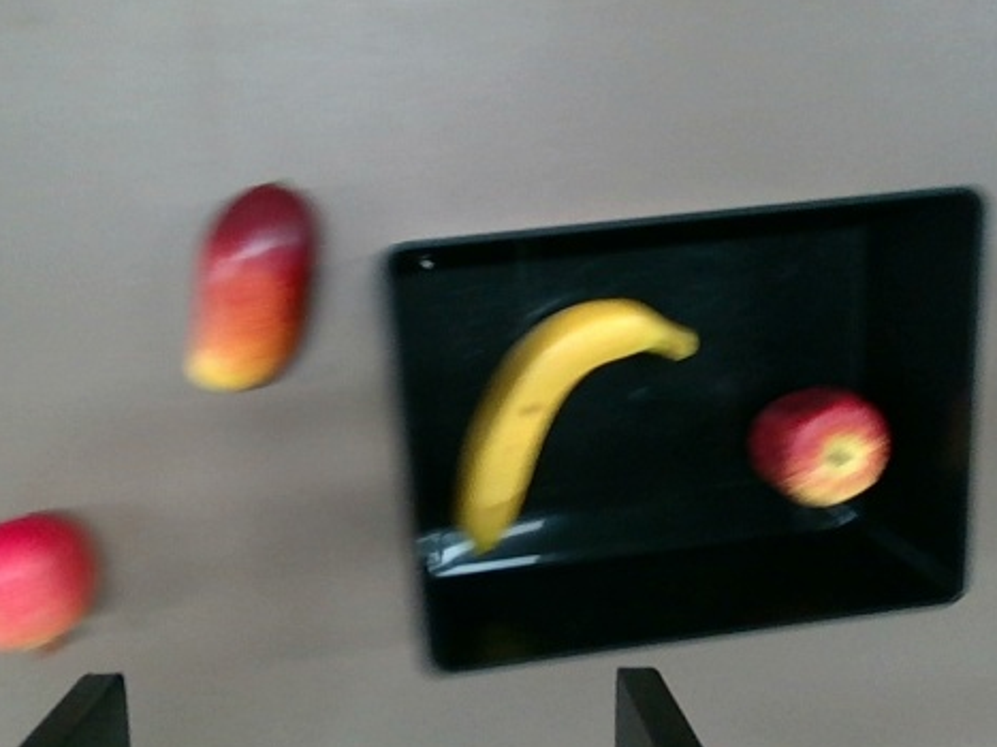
L/R of the banana w.r.t. gripper: Right
fingertip advance needed to reach the banana: 0.333 meters
the red apple at pixel 818,440 lateral side vs the fingertips: Right
remaining end effector advance to the red apple at pixel 818,440: 0.323 meters
in-hand camera vertical offset from the gripper's centerline to the banana: Up: 0.058 meters
